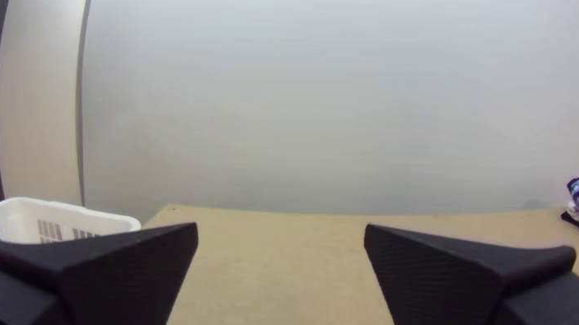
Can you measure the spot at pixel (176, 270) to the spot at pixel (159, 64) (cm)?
My estimate is 66.8cm.
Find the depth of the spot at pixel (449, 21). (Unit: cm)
59.8cm, roughly.
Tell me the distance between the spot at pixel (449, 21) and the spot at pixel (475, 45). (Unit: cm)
About 10.4cm, straight-line.
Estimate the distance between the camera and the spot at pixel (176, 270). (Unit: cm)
Approximately 8.6cm.
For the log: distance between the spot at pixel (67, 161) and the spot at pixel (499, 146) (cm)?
About 131.5cm.
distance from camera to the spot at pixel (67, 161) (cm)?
68.3cm, roughly.
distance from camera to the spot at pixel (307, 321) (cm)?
23.4cm from the camera.
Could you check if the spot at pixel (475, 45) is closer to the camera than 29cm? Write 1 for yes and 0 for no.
0
